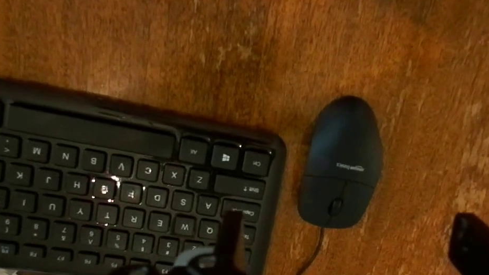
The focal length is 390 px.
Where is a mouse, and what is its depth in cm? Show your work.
Location: (346, 151)
Edges: (329, 228), (359, 98)
Span in the image = √((359 − 329)² + (228 − 98)²) = 133 px
Physical span ≈ 10.5 cm
Depth = focal length × physical span / span in the image = 390 × 10.5 / 133 = 30.8 cm
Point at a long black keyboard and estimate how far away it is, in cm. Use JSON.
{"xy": [102, 172], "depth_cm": 27.8}
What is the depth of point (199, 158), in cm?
28.4
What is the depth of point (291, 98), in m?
0.30
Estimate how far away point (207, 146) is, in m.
0.28
